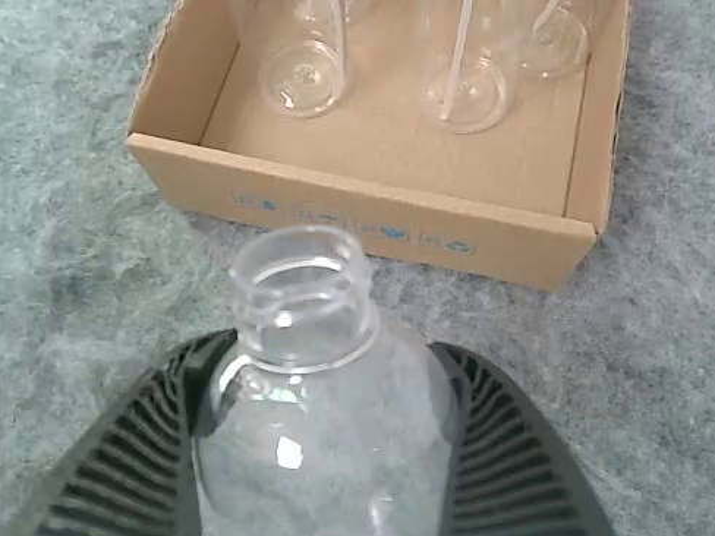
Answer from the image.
(1) camera to pixel [323, 400] distance pls
(a) 21 cm
(b) 11 cm
Solution: b
(2) What depth would a depth sensor at the camera report for pixel [202, 356]?
(a) 6 cm
(b) 12 cm
(c) 3 cm
Solution: b
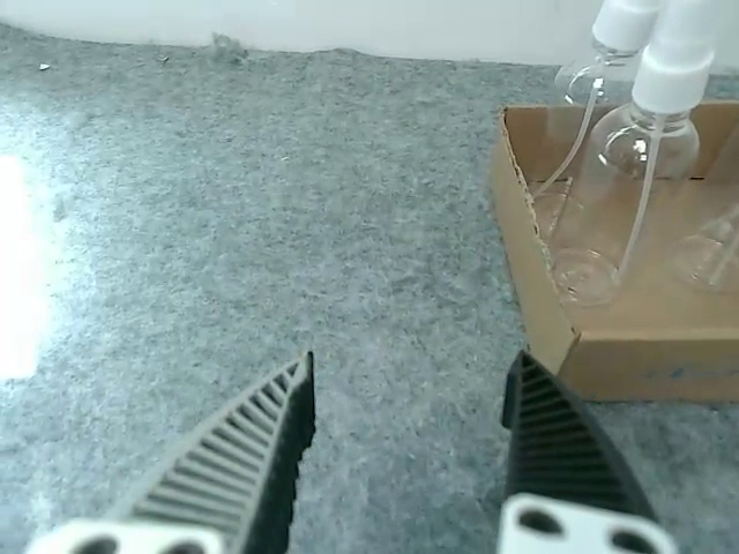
(3) camera to pixel [428, 233] distance pls
(a) 32 cm
(b) 16 cm
(c) 65 cm
Solution: a
(4) What depth would a depth sensor at the camera report for pixel [217, 287]?
(a) 30 cm
(b) 14 cm
Solution: a
